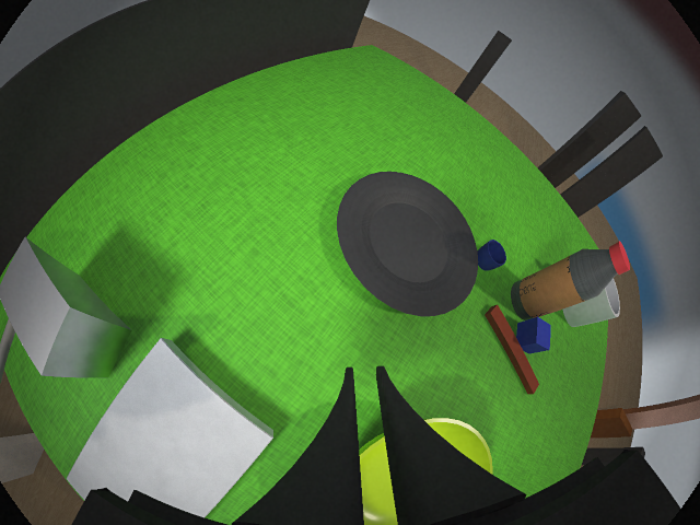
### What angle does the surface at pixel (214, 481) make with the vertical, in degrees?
90 deg

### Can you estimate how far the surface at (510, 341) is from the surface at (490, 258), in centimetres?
9.5 cm

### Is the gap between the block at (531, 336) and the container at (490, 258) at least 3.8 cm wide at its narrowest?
yep

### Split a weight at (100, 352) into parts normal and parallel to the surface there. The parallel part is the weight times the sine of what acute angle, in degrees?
90 deg

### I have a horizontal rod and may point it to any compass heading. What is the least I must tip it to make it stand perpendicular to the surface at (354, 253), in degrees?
76 deg

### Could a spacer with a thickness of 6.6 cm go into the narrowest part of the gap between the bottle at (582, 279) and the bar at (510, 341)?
nope

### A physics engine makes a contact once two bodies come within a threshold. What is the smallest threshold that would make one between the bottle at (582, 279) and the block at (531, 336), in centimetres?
0.7 cm

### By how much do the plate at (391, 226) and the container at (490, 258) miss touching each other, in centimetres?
0.8 cm

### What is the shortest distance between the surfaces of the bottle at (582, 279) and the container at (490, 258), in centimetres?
3.9 cm

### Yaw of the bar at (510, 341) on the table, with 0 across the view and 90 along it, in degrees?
56 deg

